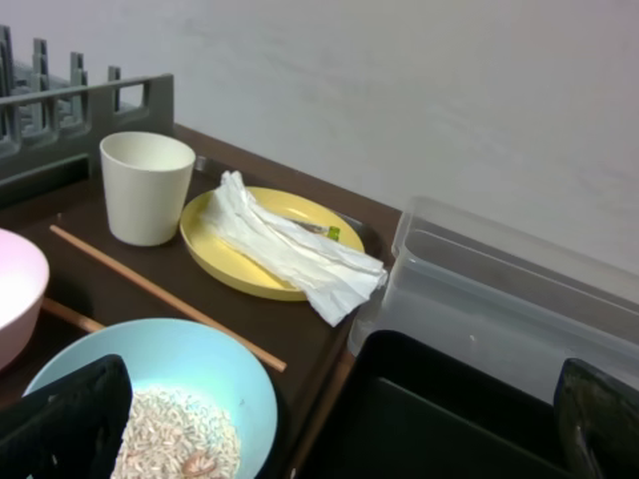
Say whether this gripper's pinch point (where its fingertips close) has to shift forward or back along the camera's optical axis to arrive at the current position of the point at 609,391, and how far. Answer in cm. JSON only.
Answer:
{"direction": "back", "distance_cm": 2.4}

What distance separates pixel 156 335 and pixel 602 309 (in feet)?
1.28

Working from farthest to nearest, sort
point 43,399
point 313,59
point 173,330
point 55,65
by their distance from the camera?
1. point 55,65
2. point 313,59
3. point 173,330
4. point 43,399

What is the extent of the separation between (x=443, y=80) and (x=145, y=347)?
1.508 ft

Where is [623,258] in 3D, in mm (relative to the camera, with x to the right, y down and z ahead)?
(405, 26, 554)

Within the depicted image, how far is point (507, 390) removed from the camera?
0.30 meters

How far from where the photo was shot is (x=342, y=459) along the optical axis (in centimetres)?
26.8

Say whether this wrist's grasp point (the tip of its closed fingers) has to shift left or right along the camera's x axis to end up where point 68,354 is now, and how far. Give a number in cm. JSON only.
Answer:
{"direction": "left", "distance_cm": 13.5}

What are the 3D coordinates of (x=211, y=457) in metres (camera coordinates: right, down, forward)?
(-0.060, 0.121, 0.242)

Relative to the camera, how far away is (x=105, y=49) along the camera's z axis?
0.66 m

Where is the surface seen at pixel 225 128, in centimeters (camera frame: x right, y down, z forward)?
(-14.1, -16.8, 65.6)

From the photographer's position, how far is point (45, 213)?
39.5cm

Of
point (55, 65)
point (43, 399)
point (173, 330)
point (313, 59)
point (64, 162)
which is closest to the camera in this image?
point (43, 399)

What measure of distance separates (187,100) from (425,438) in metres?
0.57

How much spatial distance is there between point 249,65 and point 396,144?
231 mm

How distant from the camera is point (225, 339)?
26.6cm

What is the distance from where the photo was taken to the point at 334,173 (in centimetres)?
63.2

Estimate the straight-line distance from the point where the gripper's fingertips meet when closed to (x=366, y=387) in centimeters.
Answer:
24.2

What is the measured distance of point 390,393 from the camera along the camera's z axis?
324mm

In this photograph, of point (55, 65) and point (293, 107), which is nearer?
point (293, 107)

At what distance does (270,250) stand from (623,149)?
44.0cm

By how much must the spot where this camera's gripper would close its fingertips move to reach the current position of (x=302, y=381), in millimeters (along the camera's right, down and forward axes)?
(-15, 67, 217)

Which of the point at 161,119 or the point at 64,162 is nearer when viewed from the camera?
the point at 64,162

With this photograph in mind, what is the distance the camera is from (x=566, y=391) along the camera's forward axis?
0.278ft

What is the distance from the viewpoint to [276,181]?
59.5 centimetres

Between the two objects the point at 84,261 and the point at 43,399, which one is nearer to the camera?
the point at 43,399

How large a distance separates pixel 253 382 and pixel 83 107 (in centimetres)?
33.0
